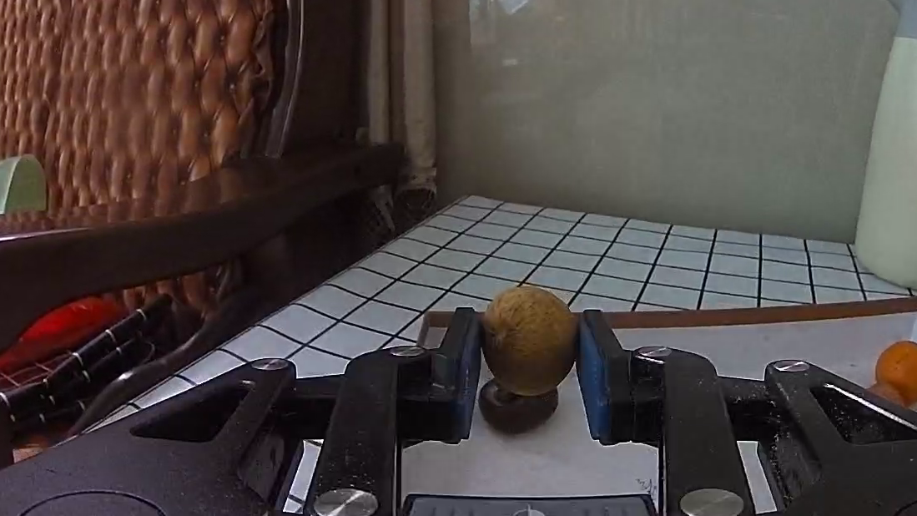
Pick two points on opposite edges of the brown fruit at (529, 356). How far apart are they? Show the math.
True span: about 2.5 cm
Endpoints: (529, 286), (529, 396)
Span in pixels = 396 - 286 = 110 px
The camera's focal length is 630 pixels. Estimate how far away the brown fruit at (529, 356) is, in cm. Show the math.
Distance from the camera = focal length * true span / span in pixels = 630 * 2.5 / 110 = 14.3 cm
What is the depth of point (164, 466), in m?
0.061
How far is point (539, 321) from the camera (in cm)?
13.7
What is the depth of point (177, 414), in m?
0.076
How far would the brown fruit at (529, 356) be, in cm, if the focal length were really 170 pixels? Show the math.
Distance from the camera = focal length * true span / span in pixels = 170 * 2.5 / 110 = 3.9 cm
